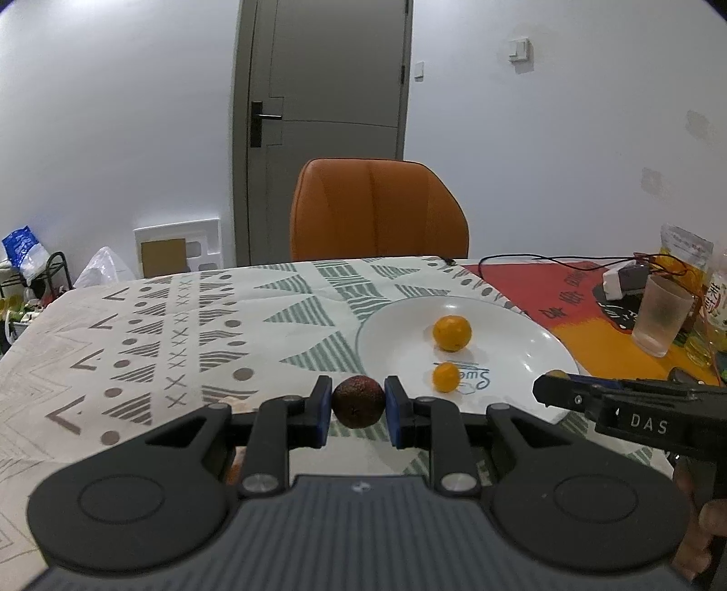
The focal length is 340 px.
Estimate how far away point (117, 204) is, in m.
1.31
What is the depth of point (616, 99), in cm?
56.0
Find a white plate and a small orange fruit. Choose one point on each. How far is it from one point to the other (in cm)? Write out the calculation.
White plate: at (508, 352), depth ≈ 32.8 cm
Small orange fruit: at (453, 331), depth ≈ 32.2 cm
Gap across the image ≈ 6.9 cm
Depth gap = 32.8 - 32.2 = 0.6 cm
Straight-line distance = sqrt(gap across the image^2 + depth gap^2) = sqrt(6.9^2 + 0.6^2) = 6.9 cm
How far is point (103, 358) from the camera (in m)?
0.28
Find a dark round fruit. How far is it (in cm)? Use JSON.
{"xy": [359, 401], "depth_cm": 12.6}
